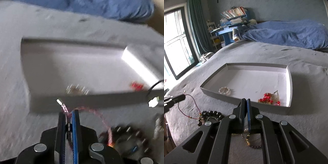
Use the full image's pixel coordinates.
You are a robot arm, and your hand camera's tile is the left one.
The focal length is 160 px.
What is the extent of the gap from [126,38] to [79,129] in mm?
656

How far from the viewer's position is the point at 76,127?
9.7cm

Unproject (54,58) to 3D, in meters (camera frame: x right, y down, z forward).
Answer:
(-0.060, -0.052, 0.351)

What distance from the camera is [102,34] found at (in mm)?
618

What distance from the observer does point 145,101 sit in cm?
29.6

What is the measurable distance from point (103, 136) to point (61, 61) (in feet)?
0.672

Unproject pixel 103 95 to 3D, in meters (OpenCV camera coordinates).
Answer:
(0.032, 0.020, 0.233)

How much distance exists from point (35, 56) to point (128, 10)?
912 mm

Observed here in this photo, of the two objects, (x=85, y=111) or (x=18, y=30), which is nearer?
(x=85, y=111)

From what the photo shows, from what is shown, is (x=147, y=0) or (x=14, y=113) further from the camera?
(x=147, y=0)

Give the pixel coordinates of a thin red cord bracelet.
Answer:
[110, 135]

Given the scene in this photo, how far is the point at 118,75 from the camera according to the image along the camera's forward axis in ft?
1.196

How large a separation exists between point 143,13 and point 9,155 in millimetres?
1178

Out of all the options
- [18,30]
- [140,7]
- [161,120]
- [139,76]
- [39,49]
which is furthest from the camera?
[140,7]

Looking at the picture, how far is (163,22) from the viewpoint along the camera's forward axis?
1.593m

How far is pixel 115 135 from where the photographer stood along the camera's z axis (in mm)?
208

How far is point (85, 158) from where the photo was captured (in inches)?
2.90

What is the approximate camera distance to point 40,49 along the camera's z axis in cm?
35.3
